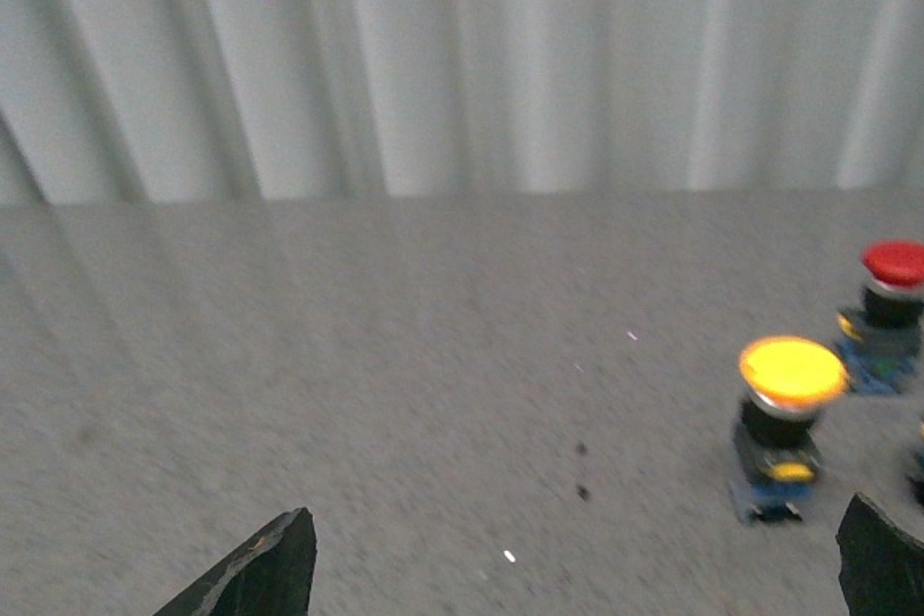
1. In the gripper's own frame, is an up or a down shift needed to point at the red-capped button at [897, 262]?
Down
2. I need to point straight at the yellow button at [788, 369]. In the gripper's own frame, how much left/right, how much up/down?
0.101 m to the right, then 0.046 m down
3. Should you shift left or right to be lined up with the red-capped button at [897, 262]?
Right
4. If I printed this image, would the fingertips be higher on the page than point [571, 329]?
No
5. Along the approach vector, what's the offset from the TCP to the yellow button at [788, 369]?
0.139 m
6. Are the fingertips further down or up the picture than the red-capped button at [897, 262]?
Down
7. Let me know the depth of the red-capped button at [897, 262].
0.313 m
